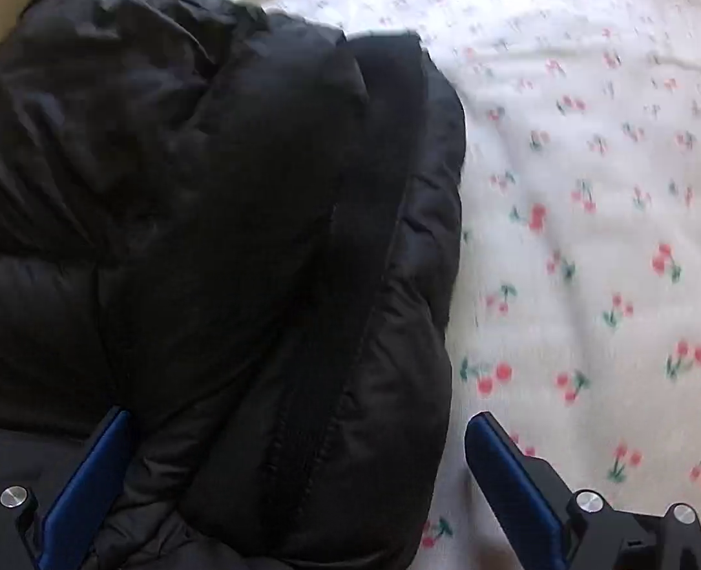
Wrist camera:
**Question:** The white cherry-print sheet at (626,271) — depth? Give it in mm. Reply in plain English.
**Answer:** The distance between the camera and the white cherry-print sheet at (626,271) comes out to 140 mm.

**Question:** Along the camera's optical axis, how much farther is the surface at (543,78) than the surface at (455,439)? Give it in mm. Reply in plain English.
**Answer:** With the surface at (455,439) set to zero depth, the surface at (543,78) sits at 87 mm.

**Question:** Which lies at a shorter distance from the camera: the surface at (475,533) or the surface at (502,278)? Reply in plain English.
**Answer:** Looking at the surface at (475,533) and the surface at (502,278), the camera sits closer to the surface at (475,533).

